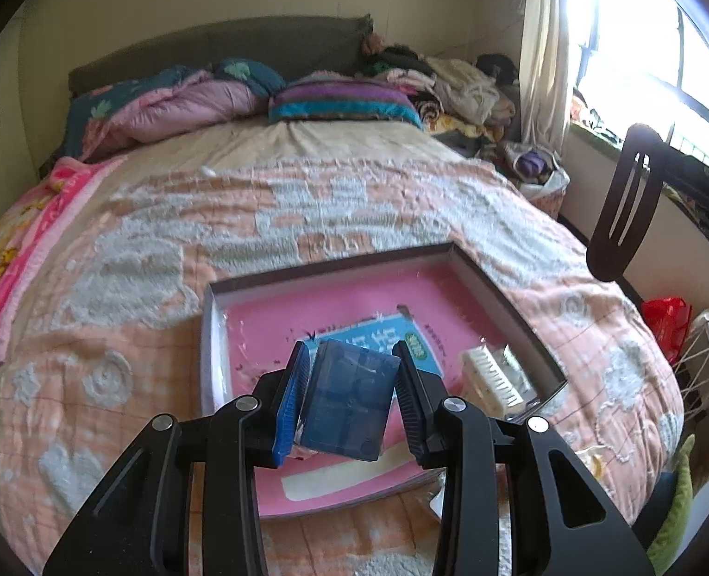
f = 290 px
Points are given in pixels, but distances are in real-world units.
**Question:** How far off is the spot at (386, 78) from the spot at (363, 292)?
**Answer:** Close to 143.5 cm.

**Question:** What's the depth to the pink-lined shallow box near (331, 270)?
**Answer:** That's 31.1 cm.

**Question:** Estimate the true distance between the blue card near (382, 332) and the translucent blue plastic box near (349, 402).
**Answer:** Just about 18.9 cm.

**Question:** Identify the one closer to the camera: the translucent blue plastic box near (349, 402) or the blue card near (382, 332).
**Answer:** I'd say the translucent blue plastic box.

**Question:** Answer this for the image: the spot at (386, 78) closer to the camera than the spot at (319, 214)? Answer yes or no.
**Answer:** No.

